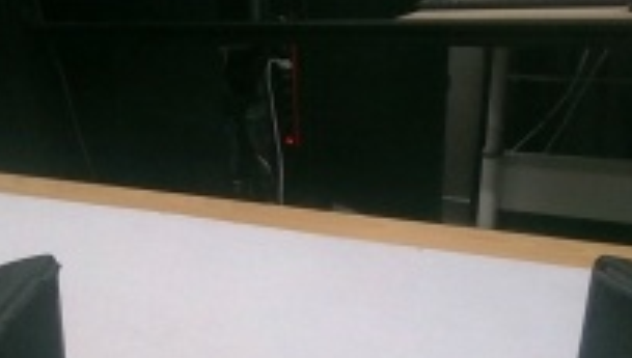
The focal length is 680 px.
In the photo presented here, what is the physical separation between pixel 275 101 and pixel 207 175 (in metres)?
0.566

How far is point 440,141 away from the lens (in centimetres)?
215.5

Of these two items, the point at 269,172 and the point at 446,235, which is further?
the point at 269,172

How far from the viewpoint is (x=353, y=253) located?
43.8 centimetres

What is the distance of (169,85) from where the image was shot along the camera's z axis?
1.742m

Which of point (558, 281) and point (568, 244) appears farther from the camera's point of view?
point (568, 244)

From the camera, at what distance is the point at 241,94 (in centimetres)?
215.9

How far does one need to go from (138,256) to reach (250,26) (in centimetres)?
88.5

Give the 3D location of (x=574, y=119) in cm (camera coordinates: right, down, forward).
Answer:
(72.9, -16.3, 204.3)

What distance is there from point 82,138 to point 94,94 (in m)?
0.118

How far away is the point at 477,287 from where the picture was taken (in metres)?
0.392

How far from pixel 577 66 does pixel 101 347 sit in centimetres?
191.3

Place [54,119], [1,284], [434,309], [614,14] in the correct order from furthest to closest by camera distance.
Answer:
1. [54,119]
2. [614,14]
3. [434,309]
4. [1,284]

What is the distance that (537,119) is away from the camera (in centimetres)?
208.8

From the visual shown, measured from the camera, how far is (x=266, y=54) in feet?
7.445

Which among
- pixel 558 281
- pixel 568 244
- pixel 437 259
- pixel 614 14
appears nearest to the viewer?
pixel 558 281

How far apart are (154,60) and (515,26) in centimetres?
92.6

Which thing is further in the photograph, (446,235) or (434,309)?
(446,235)

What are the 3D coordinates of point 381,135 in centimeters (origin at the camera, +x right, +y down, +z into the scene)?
(20.4, -13.7, 225.4)

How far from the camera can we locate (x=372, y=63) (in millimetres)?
2224

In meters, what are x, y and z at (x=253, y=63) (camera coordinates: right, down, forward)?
(-0.207, -0.367, 2.219)

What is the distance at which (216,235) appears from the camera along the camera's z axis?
474mm

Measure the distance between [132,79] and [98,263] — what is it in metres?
1.352
